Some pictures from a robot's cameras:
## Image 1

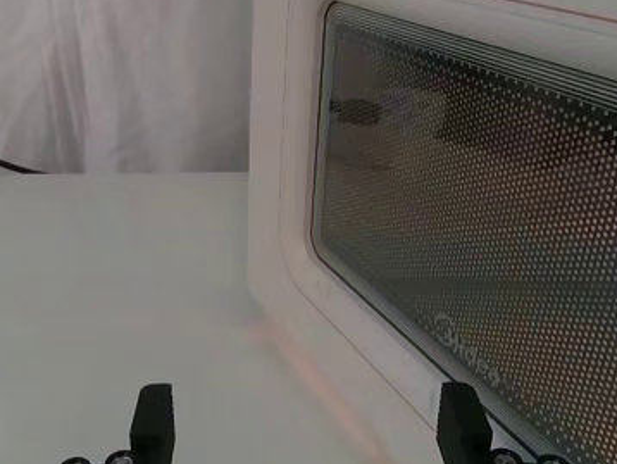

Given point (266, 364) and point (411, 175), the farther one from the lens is point (266, 364).
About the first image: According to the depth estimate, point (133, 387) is 35 centimetres from the camera.
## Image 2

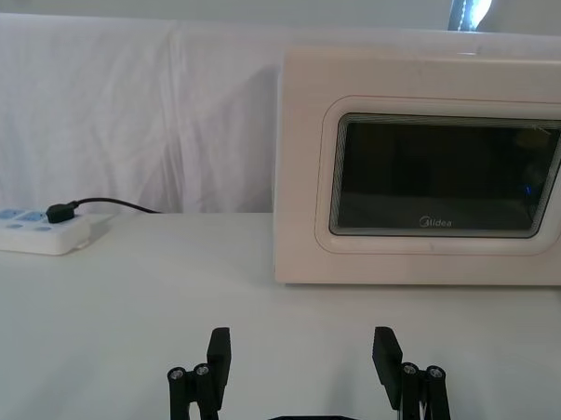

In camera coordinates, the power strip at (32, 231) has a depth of 47 centimetres.
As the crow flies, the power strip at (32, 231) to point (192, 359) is 30 centimetres.
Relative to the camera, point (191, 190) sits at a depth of 68 centimetres.
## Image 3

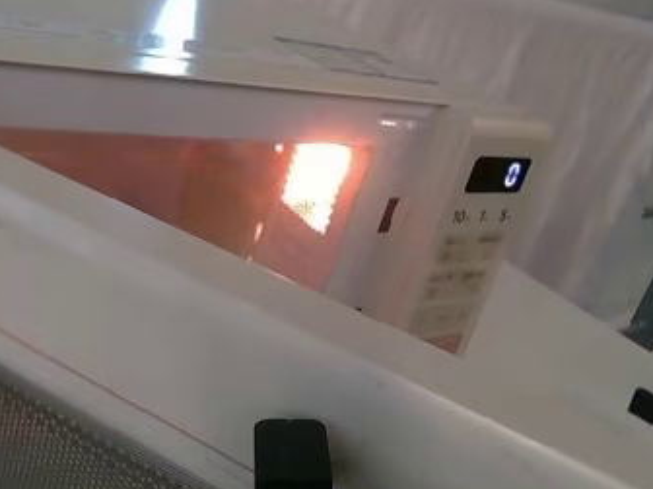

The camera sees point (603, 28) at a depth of 114 centimetres.
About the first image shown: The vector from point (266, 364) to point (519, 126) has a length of 21 centimetres.
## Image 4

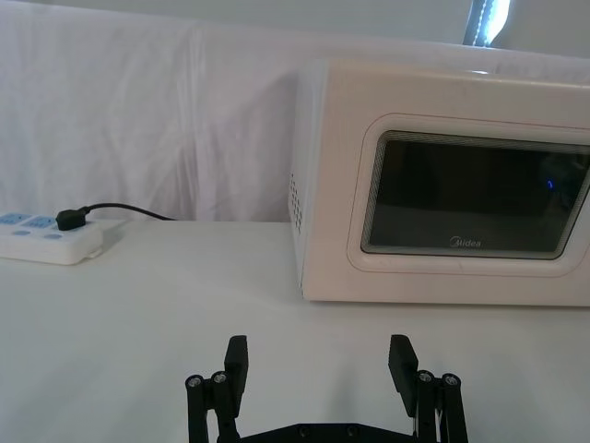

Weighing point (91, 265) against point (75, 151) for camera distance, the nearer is point (91, 265).
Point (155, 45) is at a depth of 55 centimetres.
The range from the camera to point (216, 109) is 60 centimetres.
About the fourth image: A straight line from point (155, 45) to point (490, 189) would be 51 centimetres long.
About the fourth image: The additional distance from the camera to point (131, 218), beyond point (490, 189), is 27 centimetres.
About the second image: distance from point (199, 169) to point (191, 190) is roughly 4 centimetres
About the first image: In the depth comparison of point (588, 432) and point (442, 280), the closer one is point (588, 432).
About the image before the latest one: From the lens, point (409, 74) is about 49 centimetres away.
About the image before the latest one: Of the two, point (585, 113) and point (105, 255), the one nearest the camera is point (105, 255).
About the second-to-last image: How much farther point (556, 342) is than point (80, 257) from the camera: 61 centimetres.
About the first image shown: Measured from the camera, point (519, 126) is 21 centimetres away.
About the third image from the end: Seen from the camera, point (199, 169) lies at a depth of 67 centimetres.
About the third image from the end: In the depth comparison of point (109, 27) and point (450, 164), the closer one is point (450, 164).
